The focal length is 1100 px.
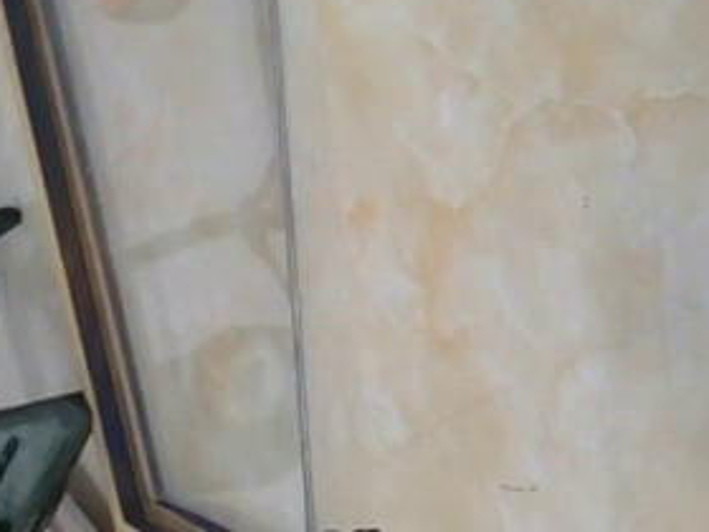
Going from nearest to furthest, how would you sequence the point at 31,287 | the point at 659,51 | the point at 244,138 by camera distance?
the point at 659,51 < the point at 244,138 < the point at 31,287

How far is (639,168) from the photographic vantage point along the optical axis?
184 mm

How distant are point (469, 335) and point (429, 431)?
0.111 feet

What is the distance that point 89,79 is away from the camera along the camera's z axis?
0.433 metres

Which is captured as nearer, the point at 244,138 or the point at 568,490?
the point at 568,490

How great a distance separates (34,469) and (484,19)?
1.081 ft

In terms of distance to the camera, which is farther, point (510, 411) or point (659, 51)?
point (510, 411)

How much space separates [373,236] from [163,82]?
132 mm

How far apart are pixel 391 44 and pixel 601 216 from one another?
0.234 ft

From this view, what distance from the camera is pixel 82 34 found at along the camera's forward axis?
0.429 meters

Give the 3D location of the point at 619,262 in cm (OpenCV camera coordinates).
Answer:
(4.6, 0.0, 19.2)

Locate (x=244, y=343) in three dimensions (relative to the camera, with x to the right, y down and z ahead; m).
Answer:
(-0.035, 0.025, 0.353)

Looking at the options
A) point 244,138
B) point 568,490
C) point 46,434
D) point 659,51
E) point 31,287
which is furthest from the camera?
point 31,287

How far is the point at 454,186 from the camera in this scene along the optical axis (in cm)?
23.3

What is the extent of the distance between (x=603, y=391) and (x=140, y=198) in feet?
0.818

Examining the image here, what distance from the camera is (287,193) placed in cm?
30.3

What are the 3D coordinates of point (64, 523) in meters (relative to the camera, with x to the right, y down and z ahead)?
(-0.177, 0.157, 0.656)

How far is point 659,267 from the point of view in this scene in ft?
0.605

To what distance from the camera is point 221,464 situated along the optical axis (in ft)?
1.306

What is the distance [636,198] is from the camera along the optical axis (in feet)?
0.611

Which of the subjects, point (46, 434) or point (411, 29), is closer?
point (411, 29)

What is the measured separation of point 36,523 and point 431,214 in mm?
317

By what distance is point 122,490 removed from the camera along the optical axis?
0.484m
